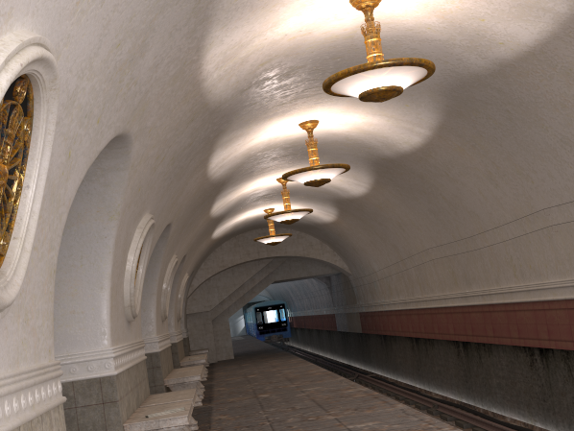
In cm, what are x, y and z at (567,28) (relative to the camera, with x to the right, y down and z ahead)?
(249, -166, 771)

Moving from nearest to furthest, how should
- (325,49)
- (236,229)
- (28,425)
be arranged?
(28,425)
(325,49)
(236,229)

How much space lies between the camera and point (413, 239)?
58.7ft

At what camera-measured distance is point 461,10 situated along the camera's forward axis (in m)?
8.07

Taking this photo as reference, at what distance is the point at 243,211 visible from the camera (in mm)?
20878

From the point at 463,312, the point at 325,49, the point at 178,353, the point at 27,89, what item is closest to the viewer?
the point at 27,89

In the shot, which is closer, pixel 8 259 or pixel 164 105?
pixel 8 259

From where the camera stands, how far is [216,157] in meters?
11.9

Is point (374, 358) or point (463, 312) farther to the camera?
point (374, 358)

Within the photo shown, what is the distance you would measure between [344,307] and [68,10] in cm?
2710

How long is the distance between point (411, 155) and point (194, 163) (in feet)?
13.7

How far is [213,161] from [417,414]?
4.65m

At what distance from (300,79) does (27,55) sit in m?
6.78

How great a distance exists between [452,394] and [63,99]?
1481cm

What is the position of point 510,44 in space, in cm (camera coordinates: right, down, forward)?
(219, -168, 851)

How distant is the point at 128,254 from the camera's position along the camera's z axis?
29.5 feet

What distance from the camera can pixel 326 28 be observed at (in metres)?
8.37

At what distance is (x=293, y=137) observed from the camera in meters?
13.4

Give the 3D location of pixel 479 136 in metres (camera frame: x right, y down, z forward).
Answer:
(2.51, -1.02, 11.25)

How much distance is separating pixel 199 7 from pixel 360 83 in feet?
6.41

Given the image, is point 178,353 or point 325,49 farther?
point 178,353

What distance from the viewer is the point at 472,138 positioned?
11450mm

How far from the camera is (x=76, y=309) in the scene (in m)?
7.82
